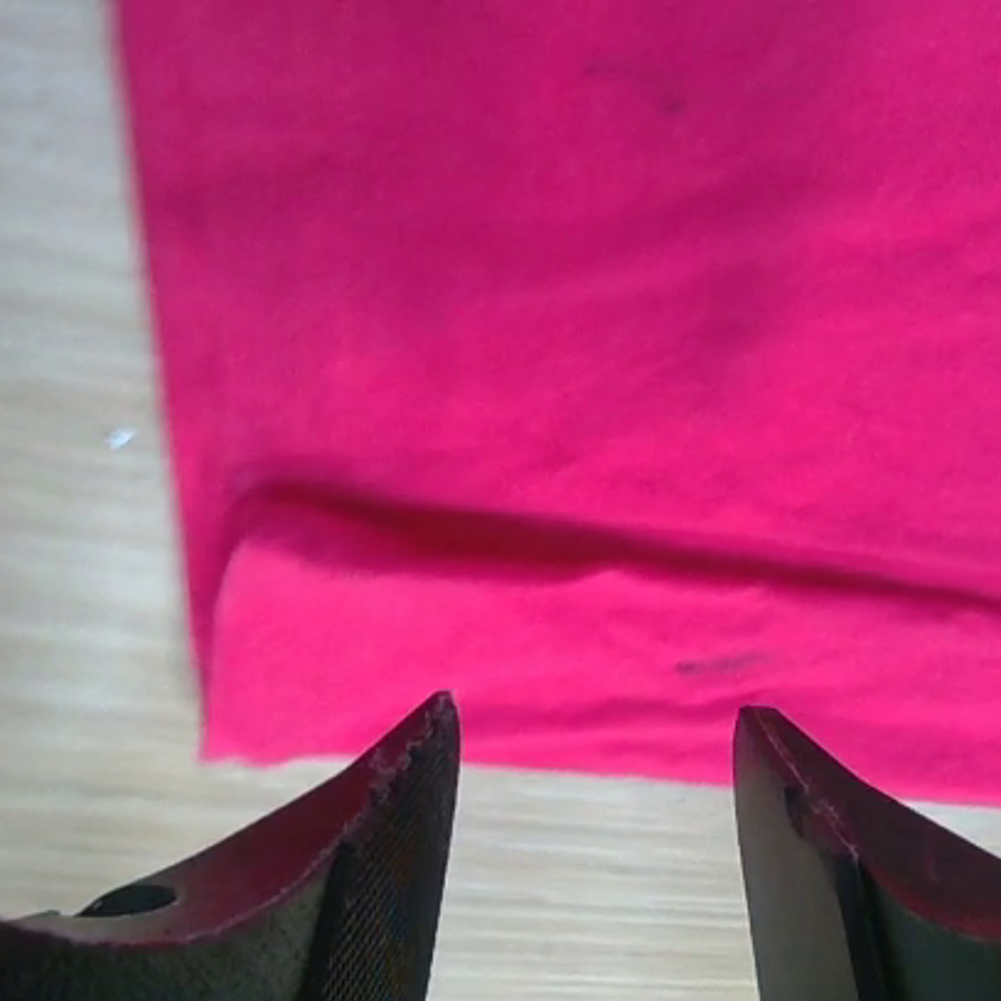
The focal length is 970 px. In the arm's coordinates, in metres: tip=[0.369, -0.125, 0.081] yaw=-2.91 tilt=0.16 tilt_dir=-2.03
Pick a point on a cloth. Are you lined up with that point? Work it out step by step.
Cloth: at (908, 375)
Going straight down, the gripper lands at: (575, 488)
Error right in the picture ≈ 0.064 m
Error up in the picture ≈ 0.021 m
Picture right, in the arm's axes = (cos(yaw), sin(yaw)) = (cos(-2.91), sin(-2.91)) = (-0.973, -0.230)
Picture up, in the arm's axes = (-sin(yaw), cos(yaw)) = (0.230, -0.973)
Move = error right · picture right + error up · picture up = 0.064 · (-0.973, -0.230) + 0.021 · (0.230, -0.973) = (-0.057, -0.035) m
Target = tip + move = (0.369, -0.125) + (-0.057, -0.035) = (0.312, -0.160) m
Length of the move = √((-0.057)² + (-0.035)²) = 0.067 m
Lined up (within 0.02 m)? 0.067 ≥ 0.02, so no
